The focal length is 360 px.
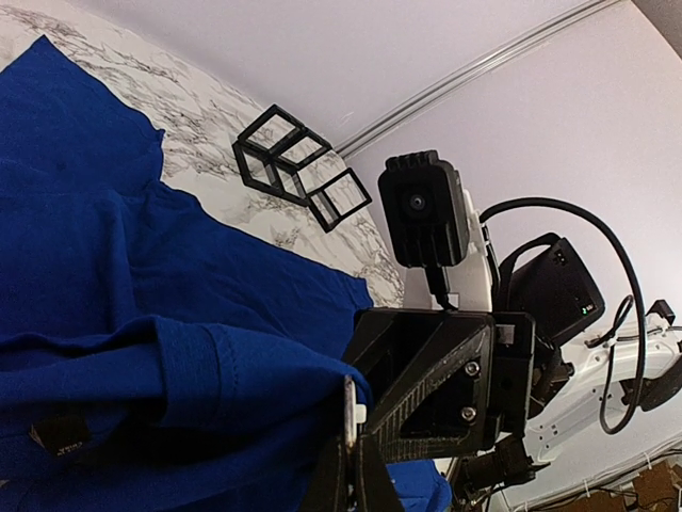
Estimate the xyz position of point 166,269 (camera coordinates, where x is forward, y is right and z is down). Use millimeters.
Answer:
(252, -139, 5)

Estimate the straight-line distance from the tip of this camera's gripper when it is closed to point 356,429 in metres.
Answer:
0.007

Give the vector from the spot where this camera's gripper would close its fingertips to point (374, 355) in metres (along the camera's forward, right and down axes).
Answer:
(0.061, 0.011, -0.013)

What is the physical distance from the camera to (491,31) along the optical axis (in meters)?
0.672

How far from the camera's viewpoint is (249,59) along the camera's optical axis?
0.519 metres

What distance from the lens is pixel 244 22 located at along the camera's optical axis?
1.471 ft

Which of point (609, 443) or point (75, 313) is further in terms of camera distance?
point (609, 443)

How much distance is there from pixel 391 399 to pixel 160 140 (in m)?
0.319

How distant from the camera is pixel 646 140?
60.0cm

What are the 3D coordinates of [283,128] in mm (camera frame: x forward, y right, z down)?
(629, -119, -249)

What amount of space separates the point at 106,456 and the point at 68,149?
0.719 ft

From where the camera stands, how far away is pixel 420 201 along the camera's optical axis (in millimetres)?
164

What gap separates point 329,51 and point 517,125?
18.18 inches

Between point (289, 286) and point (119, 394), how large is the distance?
30.5 centimetres

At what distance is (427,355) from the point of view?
13.4 cm

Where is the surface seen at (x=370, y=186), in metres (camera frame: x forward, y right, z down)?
(0.891, 0.055, -0.193)

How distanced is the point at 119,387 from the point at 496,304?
0.210m

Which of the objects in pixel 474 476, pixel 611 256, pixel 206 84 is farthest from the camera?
pixel 611 256

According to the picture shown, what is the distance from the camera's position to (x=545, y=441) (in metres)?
0.446

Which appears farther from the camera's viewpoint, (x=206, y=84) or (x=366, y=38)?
(x=366, y=38)

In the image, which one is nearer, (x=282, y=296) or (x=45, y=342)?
(x=45, y=342)

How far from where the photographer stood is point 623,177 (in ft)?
2.059

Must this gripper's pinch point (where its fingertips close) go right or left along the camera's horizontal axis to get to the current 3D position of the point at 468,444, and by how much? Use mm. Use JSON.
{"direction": "right", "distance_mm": 52}

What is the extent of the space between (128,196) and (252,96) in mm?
443

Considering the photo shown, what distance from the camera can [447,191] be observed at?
0.511 ft

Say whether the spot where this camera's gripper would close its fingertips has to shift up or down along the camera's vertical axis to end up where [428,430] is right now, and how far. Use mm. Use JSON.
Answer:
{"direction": "down", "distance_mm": 20}

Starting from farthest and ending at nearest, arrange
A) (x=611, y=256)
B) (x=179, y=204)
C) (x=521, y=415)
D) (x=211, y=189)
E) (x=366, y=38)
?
(x=611, y=256) > (x=366, y=38) > (x=211, y=189) > (x=179, y=204) > (x=521, y=415)
